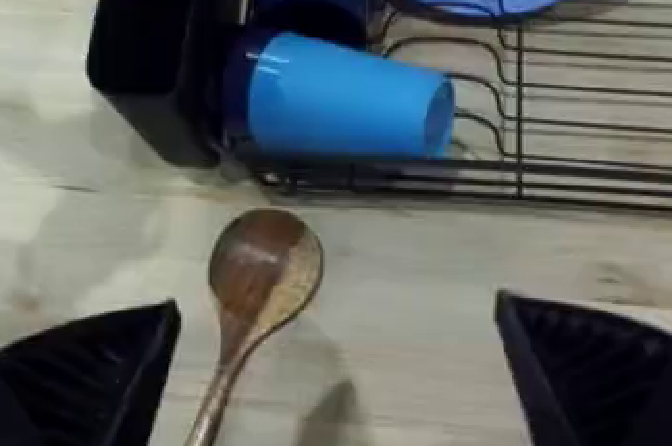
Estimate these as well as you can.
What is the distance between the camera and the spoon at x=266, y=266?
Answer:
I'd estimate 0.445 m.
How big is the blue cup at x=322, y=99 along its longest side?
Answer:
0.130 m.
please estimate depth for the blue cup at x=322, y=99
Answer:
The blue cup at x=322, y=99 sits about 0.387 m away.
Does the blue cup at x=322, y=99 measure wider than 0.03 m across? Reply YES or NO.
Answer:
YES.
